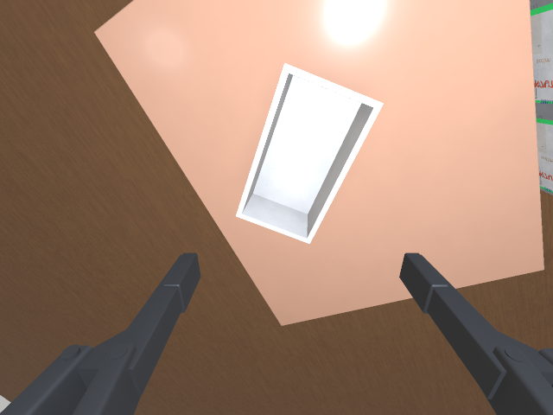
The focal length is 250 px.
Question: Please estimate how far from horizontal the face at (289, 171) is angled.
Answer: roughly 0°

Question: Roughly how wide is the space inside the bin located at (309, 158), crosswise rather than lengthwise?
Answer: roughly 11.3 cm

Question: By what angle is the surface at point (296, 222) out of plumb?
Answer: roughly 0°

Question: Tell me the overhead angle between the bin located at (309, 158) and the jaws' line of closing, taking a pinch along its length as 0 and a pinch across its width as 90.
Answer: roughly 70°

